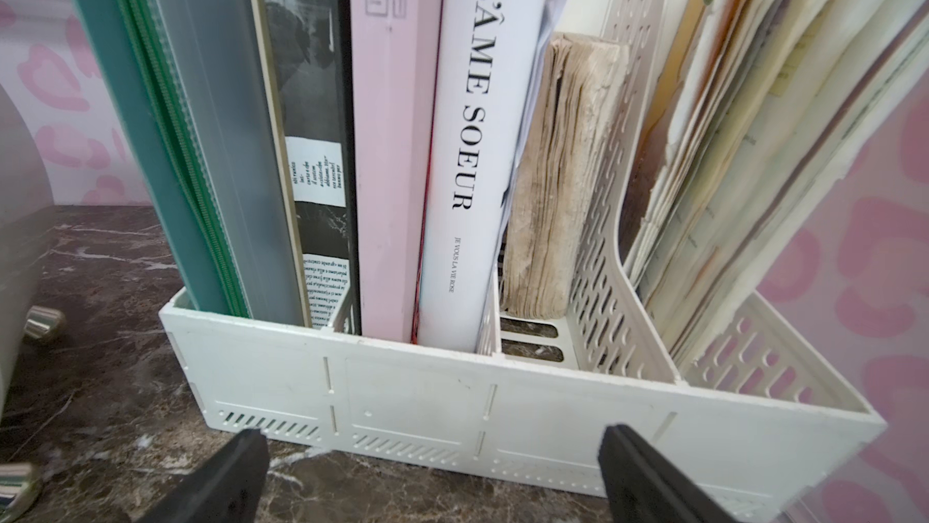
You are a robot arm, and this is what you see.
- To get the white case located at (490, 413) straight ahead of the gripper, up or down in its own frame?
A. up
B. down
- B.
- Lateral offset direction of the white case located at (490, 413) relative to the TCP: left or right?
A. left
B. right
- B.
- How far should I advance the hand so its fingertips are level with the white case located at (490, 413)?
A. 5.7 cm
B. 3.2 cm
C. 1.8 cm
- A.
